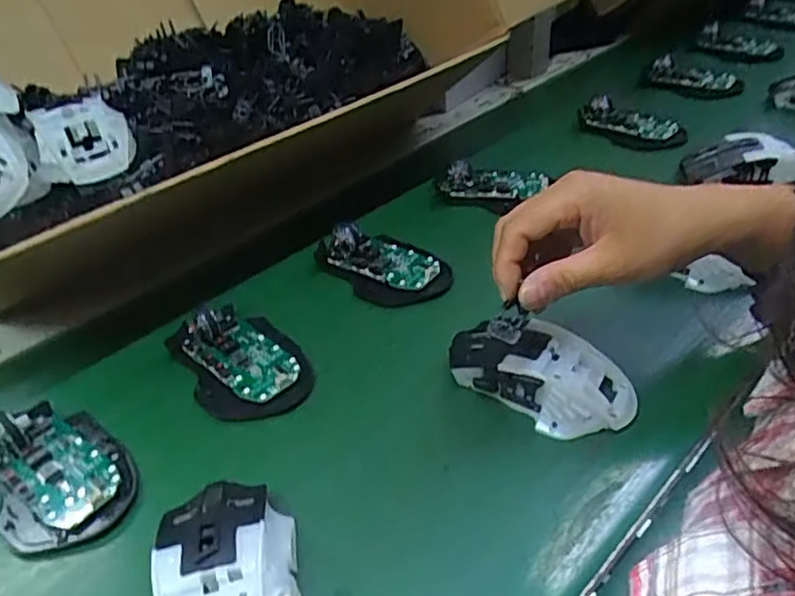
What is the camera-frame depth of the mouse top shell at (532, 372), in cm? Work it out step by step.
Edge pixels: (459, 331), (624, 428)
True size across the line of sight: about 11.8 cm
Size in pixels = sqrt((624 - 459)^2 + (428 - 331)^2) = 191 px
Focal length: about 630 px
Distance = focal length * true size / size in pixels = 630 * 11.8 / 191 = 38.9 cm
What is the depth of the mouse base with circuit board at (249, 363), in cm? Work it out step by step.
Edge pixels: (204, 307), (266, 418)
True size across the line of sight: about 8.6 cm
Size in pixels = sqrt((266 - 204)^2 + (418 - 307)^2) = 127 px
Distance = focal length * true size / size in pixels = 630 * 8.6 / 127 = 42.7 cm
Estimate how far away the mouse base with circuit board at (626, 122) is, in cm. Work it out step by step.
Edge pixels: (580, 107), (682, 145)
True size across the line of sight: about 11.8 cm
Size in pixels = sqrt((682 - 580)^2 + (145 - 107)^2) = 109 px
Distance = focal length * true size / size in pixels = 630 * 11.8 / 109 = 68.2 cm
